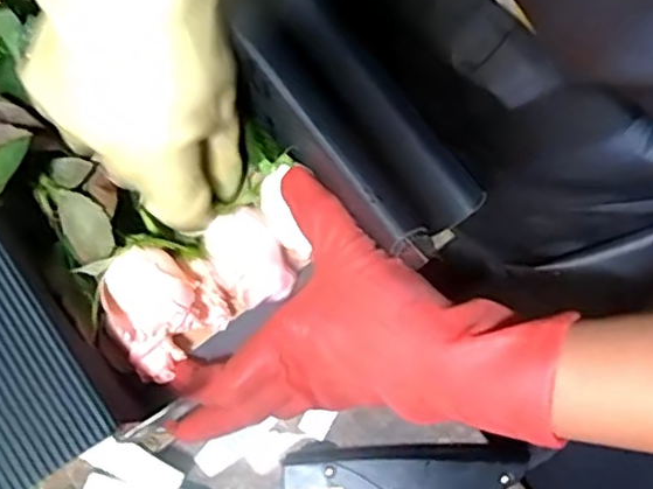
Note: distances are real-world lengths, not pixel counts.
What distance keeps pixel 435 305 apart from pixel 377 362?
0.037 meters

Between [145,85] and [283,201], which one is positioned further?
[283,201]

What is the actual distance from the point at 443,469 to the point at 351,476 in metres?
0.057

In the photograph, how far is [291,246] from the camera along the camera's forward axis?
0.381 m

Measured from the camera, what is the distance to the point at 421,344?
317mm

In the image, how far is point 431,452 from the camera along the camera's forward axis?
0.448 m

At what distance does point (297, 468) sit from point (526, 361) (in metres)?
0.201

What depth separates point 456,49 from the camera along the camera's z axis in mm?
326

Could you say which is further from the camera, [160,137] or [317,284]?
[317,284]

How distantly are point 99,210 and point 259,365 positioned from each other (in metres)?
0.110

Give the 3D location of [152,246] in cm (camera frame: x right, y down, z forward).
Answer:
(-8.4, 0.1, 33.9)

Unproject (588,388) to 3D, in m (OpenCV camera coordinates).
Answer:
(0.107, 0.059, 0.292)

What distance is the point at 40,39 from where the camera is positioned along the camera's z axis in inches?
11.87

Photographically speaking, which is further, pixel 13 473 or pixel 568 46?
pixel 13 473

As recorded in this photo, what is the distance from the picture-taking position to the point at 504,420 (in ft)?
1.019

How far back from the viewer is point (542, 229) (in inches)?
16.89

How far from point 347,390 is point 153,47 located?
0.185 meters

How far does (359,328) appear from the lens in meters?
0.329

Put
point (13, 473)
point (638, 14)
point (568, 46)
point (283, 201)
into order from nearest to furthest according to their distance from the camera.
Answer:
point (638, 14), point (568, 46), point (13, 473), point (283, 201)

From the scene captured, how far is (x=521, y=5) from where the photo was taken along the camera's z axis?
0.230m

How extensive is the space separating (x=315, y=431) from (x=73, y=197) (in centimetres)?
22.1

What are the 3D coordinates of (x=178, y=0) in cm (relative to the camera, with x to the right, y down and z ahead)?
(-6.1, -10.0, 28.6)

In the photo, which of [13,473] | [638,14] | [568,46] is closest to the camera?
[638,14]
